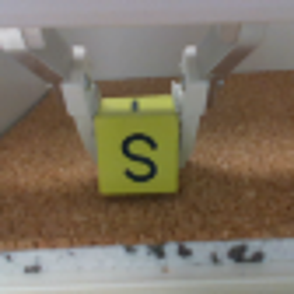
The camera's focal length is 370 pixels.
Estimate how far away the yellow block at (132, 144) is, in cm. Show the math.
Real size ≈ 3.4 cm
Endpoints: (100, 147), (177, 142)
Apparent size = √((177 - 100)² + (147 - 142)²) = 77 px
Depth = focal length × real size / apparent size = 370 × 3.4 / 77 = 16.3 cm
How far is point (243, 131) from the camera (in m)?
0.235
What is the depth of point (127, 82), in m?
0.411
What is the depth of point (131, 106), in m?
0.168
